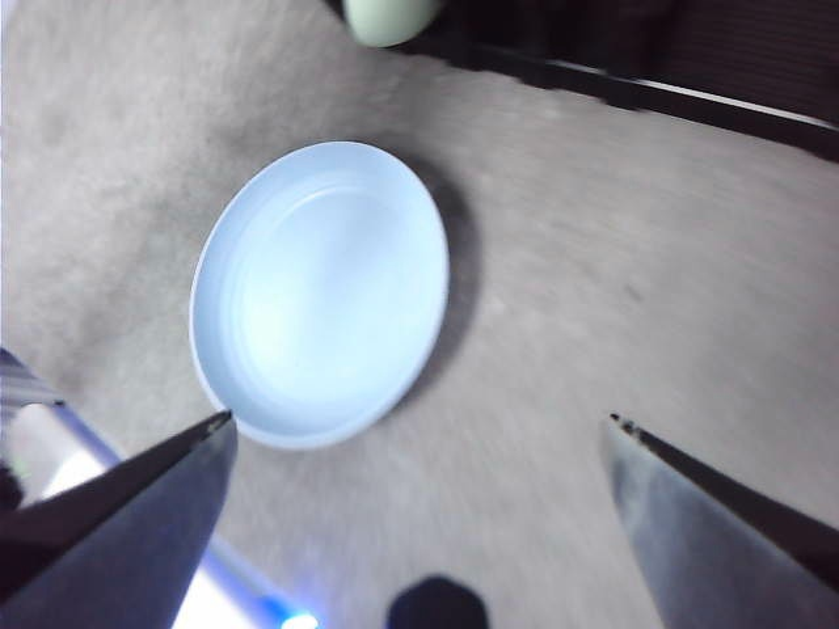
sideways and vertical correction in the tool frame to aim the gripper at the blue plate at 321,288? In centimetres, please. Left by 7.3 cm, then down by 5.7 cm.
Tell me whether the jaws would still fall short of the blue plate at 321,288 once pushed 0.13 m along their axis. Yes.
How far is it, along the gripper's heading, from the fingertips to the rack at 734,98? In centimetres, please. About 19.8 cm.
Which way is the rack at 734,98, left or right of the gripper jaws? Right.
